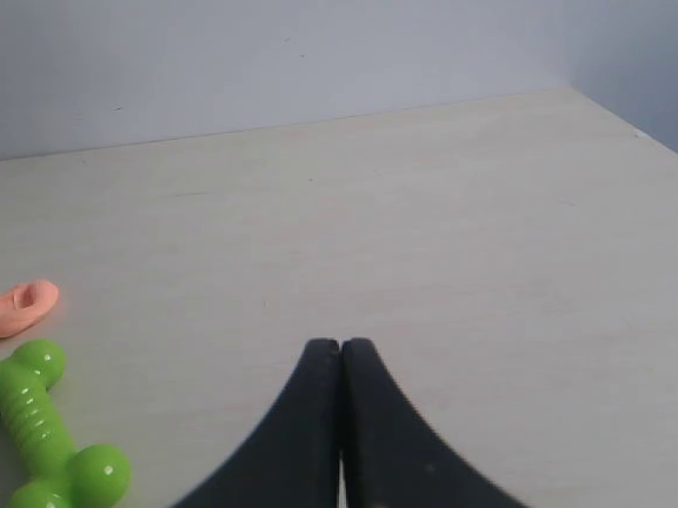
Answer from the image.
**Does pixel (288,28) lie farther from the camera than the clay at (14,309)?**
yes

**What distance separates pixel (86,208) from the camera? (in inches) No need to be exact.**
roughly 22 in

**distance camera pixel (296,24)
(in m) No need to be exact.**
roughly 0.63 m

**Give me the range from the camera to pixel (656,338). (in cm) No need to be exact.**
roughly 37 cm

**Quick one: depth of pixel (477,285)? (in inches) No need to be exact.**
roughly 17 in

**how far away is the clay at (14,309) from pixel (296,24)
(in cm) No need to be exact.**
roughly 41 cm

